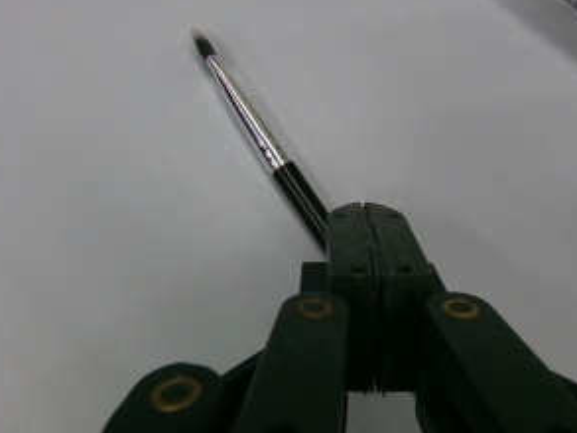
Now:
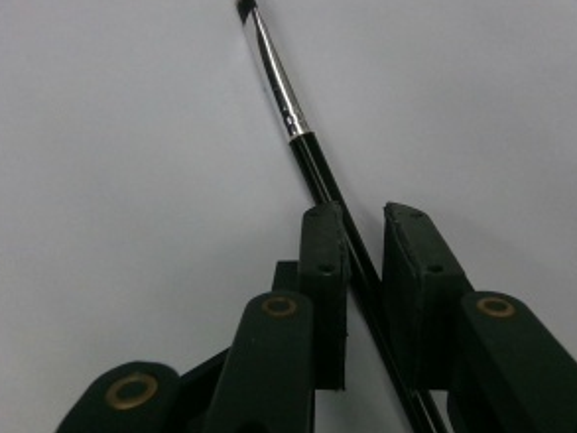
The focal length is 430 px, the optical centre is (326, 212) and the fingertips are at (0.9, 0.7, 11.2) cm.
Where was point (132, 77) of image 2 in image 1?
[111, 109]
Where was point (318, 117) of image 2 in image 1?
[295, 147]
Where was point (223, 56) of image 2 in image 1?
[196, 92]
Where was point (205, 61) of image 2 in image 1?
[179, 97]
